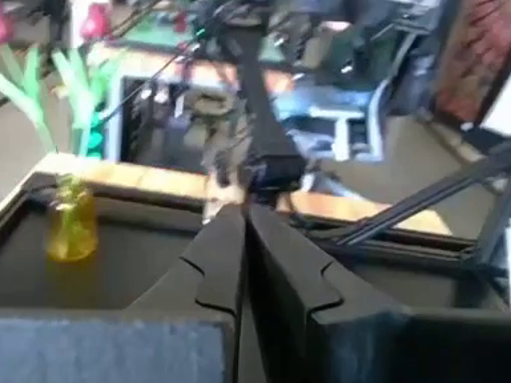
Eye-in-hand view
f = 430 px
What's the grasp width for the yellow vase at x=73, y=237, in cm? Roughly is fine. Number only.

6

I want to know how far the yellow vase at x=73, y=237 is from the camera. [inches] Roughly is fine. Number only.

23

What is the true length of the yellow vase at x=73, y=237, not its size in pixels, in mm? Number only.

115

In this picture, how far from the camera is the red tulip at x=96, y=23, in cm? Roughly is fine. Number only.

54

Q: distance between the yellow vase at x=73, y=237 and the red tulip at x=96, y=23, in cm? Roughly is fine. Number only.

28

